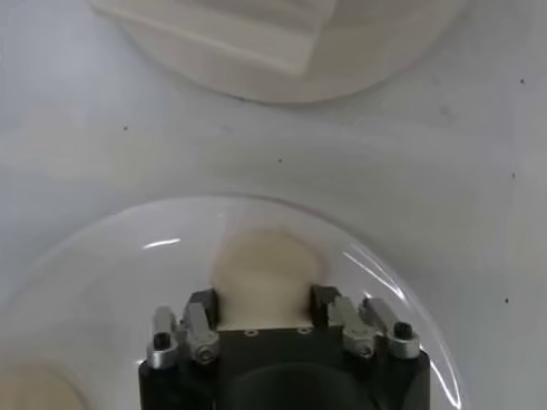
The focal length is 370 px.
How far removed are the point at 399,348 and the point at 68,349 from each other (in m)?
0.187

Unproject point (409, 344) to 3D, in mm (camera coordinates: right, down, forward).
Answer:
(55, 57, 151)

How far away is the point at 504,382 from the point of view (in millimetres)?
263

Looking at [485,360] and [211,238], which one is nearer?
[211,238]

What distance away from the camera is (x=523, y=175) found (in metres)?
0.291

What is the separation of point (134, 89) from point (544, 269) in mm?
325

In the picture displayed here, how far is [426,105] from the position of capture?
0.942ft

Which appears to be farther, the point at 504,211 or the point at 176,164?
the point at 504,211

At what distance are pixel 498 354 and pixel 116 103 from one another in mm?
322

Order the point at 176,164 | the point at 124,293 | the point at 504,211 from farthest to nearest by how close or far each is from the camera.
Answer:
the point at 504,211, the point at 176,164, the point at 124,293

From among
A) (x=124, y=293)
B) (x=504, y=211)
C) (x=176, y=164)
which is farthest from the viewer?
(x=504, y=211)

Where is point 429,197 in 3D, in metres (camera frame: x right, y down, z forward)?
(0.113, -0.005, 0.276)

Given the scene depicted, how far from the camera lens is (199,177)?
0.828ft

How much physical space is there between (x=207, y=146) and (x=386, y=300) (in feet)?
0.520

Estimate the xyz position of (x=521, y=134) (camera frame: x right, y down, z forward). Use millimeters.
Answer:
(190, -54, 296)

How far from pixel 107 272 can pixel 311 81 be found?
0.627ft

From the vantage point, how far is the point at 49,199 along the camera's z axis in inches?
9.22

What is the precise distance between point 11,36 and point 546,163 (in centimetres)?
40.7

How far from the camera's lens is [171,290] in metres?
0.227

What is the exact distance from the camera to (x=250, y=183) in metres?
0.257

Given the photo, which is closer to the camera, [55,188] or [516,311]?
[55,188]

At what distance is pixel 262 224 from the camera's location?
23.1 cm

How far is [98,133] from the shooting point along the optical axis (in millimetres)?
247
